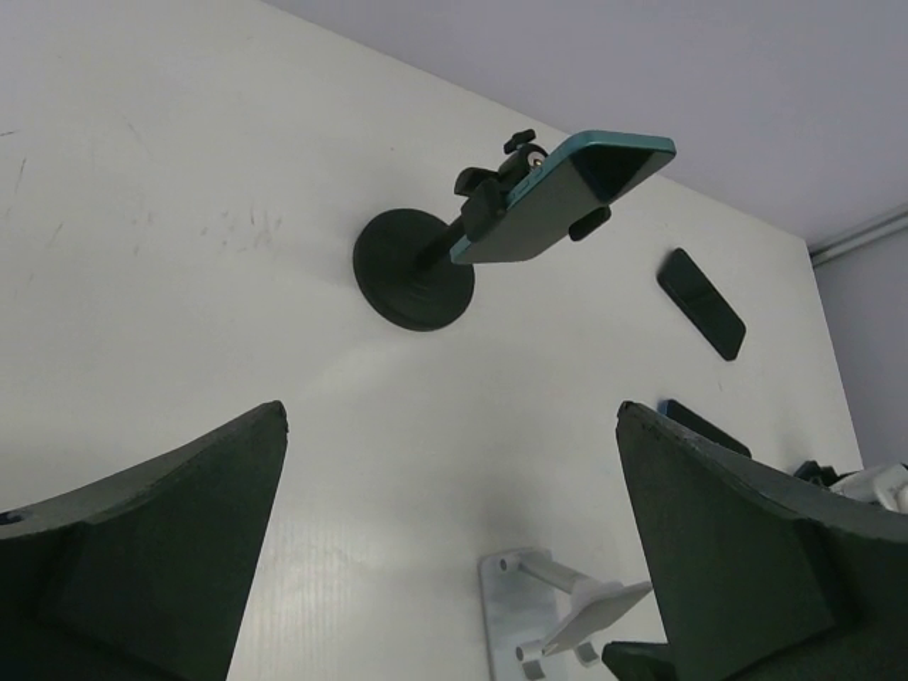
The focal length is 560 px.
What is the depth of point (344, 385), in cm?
42.7
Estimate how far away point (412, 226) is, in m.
0.48
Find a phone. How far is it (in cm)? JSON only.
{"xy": [683, 280], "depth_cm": 67.7}
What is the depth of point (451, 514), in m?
0.44
